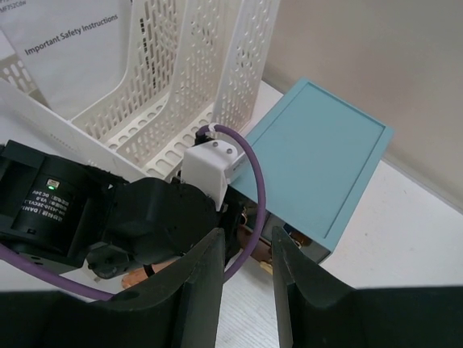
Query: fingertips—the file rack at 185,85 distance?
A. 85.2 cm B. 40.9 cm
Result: B
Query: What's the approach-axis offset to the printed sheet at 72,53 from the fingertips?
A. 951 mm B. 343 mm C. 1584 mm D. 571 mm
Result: B
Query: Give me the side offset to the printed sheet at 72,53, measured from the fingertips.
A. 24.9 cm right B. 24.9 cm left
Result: B
